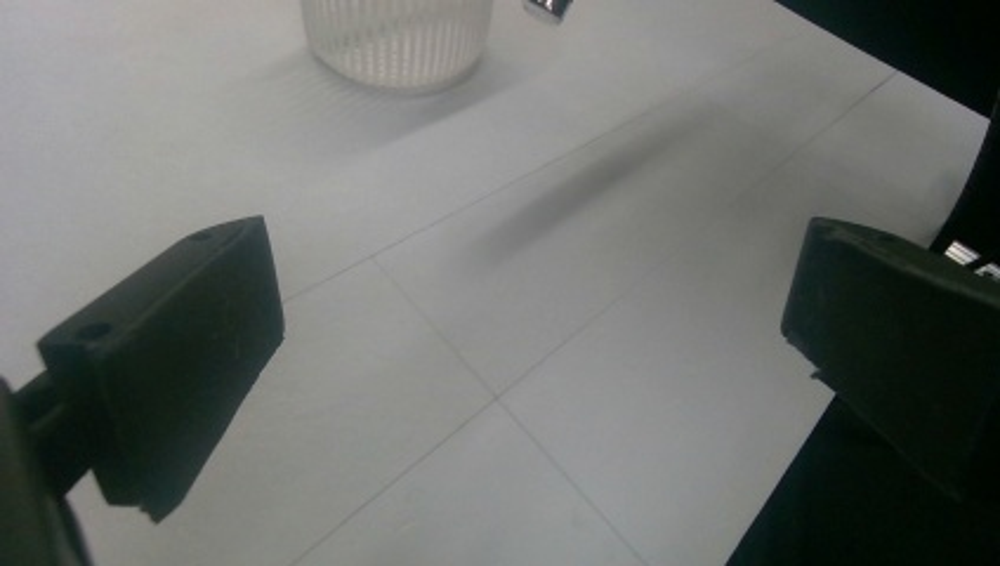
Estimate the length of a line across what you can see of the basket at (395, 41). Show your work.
Actual size ≈ 11.2 cm
Edges: (310, 47), (484, 47)
Size in the image = 484 − 310 = 174 px
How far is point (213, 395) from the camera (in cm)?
7.0
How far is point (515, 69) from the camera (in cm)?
37.1
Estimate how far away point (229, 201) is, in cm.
25.3
